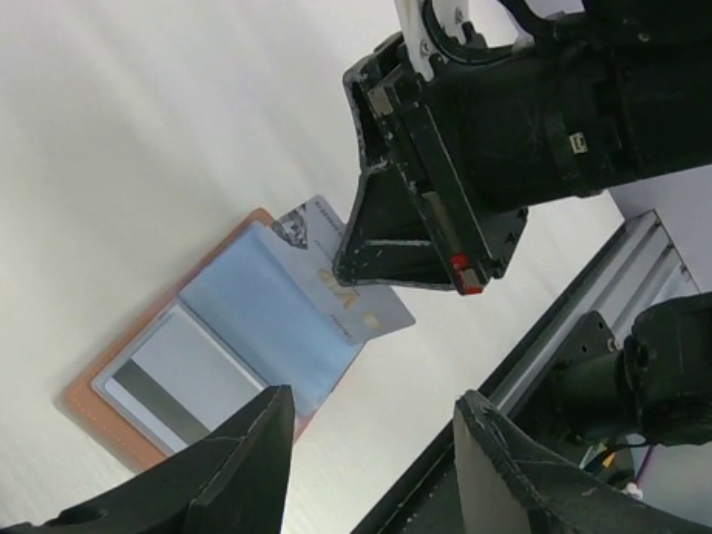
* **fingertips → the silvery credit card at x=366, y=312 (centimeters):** 19.2
